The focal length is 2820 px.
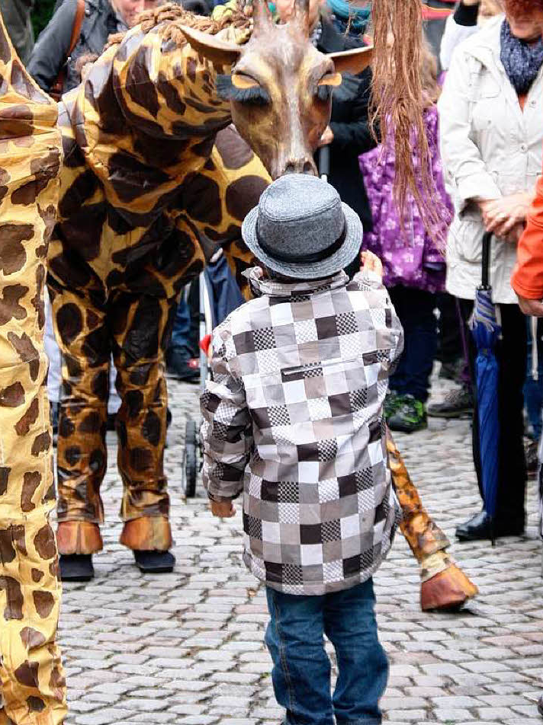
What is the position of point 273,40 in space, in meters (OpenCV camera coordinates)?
(0.01, -1.00, 8.72)

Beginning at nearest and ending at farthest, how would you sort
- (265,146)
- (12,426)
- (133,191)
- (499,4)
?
(12,426) → (265,146) → (133,191) → (499,4)

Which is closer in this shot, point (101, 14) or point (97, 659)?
point (97, 659)

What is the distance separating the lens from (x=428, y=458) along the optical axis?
1618cm

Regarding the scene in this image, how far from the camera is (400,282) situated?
17.0m

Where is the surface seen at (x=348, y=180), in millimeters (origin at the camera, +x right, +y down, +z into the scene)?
(443, -1052, 16326)

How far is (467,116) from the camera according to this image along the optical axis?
40.9 feet

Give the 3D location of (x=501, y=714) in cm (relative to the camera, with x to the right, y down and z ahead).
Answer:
(70, 107, 856)

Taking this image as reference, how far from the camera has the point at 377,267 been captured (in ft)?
28.6

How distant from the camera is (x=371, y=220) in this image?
16655 millimetres

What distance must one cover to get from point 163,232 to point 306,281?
3.59 meters

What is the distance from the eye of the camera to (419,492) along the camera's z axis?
48.1ft

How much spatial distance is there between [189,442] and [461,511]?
1.61m

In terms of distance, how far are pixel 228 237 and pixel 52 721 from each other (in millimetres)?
4352

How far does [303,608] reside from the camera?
7.60 metres

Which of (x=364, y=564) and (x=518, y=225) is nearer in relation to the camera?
(x=364, y=564)

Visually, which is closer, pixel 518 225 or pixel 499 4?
pixel 518 225

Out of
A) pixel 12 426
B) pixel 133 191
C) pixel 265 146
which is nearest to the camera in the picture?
pixel 12 426

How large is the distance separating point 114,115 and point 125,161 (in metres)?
0.22

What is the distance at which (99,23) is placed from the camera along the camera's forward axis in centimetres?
1465

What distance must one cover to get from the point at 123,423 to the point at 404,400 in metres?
5.65

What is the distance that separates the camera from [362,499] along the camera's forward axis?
7.51 metres

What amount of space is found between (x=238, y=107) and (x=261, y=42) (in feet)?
0.70
